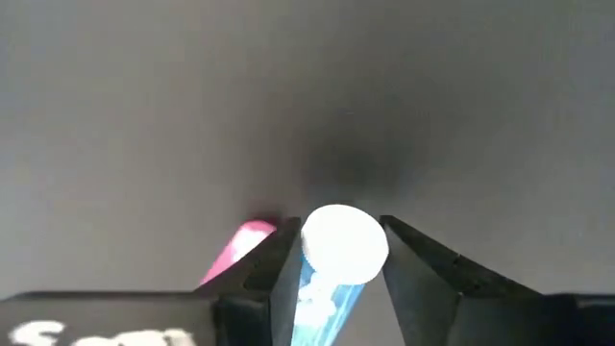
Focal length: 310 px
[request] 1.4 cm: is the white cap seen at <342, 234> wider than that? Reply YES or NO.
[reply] YES.
